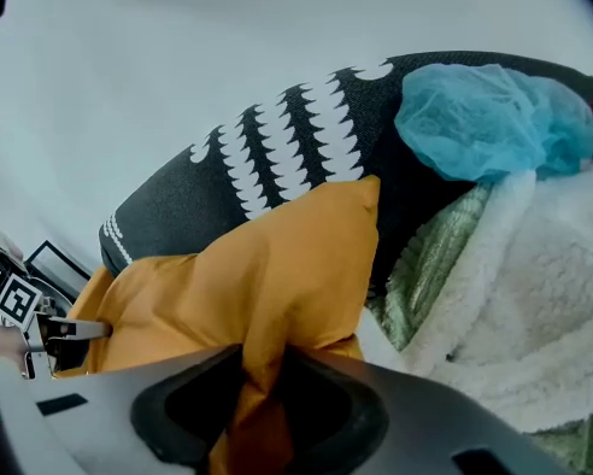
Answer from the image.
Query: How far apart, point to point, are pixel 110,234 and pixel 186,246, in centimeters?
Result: I get 39.6 centimeters.
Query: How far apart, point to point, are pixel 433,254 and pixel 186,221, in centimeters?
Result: I get 38.3 centimeters.
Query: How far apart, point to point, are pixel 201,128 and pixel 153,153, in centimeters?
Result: I get 14.5 centimeters.
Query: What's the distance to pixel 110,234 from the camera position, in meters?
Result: 0.428 meters or so.
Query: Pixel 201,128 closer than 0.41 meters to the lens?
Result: yes
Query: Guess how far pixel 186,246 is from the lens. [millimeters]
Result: Pixel 186,246 sits about 348 millimeters away.
